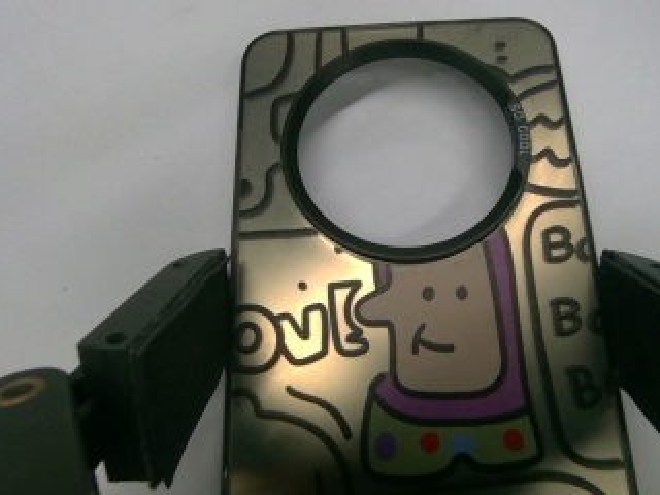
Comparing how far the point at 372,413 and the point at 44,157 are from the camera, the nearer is the point at 372,413.
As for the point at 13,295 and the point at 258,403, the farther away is the point at 13,295.
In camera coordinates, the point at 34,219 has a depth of 11.7 centimetres.
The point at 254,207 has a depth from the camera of 9.3 centimetres.
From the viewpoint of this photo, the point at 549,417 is 7.8 centimetres away.
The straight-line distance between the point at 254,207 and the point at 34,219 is 6.3 centimetres.
